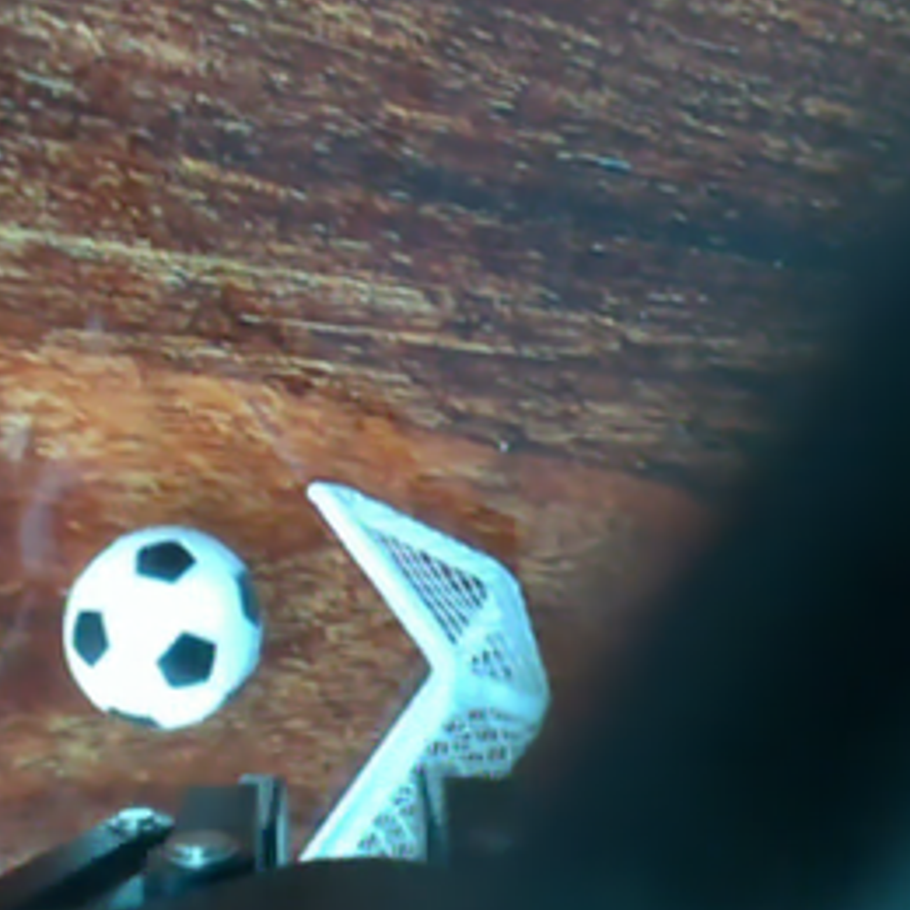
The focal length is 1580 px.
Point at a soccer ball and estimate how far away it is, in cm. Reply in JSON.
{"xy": [166, 614], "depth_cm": 27.2}
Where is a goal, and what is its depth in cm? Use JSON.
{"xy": [467, 726], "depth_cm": 26.5}
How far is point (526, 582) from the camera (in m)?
0.348
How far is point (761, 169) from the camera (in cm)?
32.5
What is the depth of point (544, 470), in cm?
33.6
